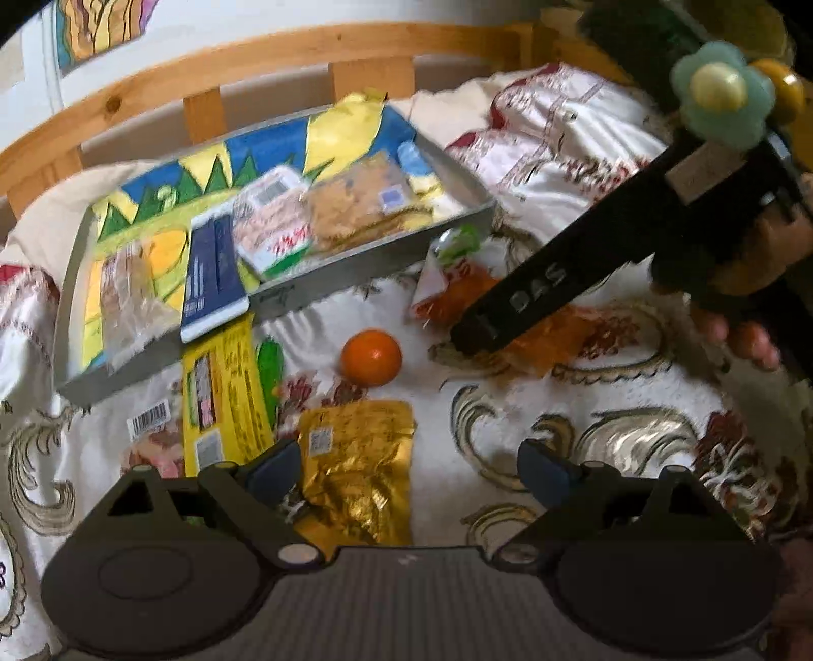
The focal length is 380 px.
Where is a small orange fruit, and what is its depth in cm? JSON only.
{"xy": [371, 354], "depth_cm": 20.3}
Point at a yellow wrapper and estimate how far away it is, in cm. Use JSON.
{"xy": [227, 425], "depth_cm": 16.4}
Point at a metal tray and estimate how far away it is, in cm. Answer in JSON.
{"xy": [387, 256], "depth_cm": 24.6}
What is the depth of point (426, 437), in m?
0.184
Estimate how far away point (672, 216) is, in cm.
9.1
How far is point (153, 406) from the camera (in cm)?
19.3
